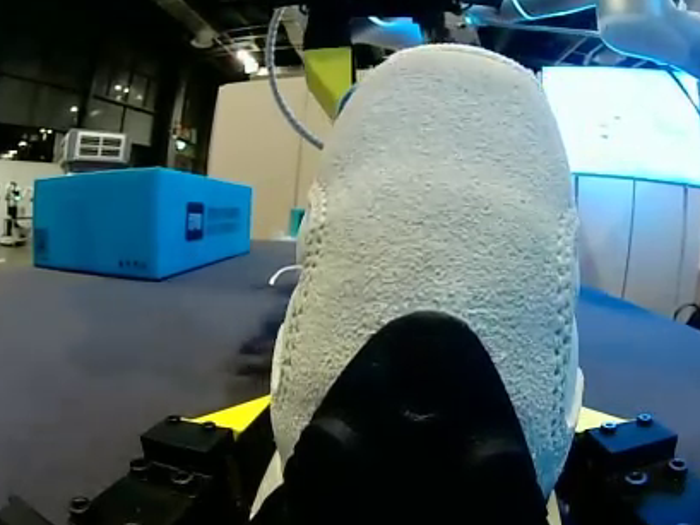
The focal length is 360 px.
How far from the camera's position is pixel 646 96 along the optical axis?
4.197 ft

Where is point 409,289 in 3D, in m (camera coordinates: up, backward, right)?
(-0.005, -0.062, 0.010)

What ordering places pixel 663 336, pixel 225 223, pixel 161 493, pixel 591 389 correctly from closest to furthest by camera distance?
pixel 161 493
pixel 591 389
pixel 663 336
pixel 225 223

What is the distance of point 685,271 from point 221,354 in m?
3.114

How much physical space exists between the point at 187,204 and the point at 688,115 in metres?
2.152

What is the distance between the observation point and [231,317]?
12.00 inches

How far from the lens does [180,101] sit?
5.269m

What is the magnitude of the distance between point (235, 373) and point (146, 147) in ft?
20.816

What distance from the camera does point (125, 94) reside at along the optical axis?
4.483 m

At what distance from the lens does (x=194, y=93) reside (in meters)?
5.409

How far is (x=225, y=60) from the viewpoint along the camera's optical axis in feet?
17.756

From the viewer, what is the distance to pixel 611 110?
1432 millimetres

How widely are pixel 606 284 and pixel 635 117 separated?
4.024ft

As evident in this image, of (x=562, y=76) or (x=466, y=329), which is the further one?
(x=562, y=76)

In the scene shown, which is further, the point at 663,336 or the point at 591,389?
the point at 663,336

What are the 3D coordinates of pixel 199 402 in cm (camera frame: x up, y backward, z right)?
(-6.8, -15.9, -7.7)

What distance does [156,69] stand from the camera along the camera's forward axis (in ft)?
16.136

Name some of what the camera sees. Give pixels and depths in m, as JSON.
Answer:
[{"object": "shoe", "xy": [447, 238], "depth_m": 0.063}]
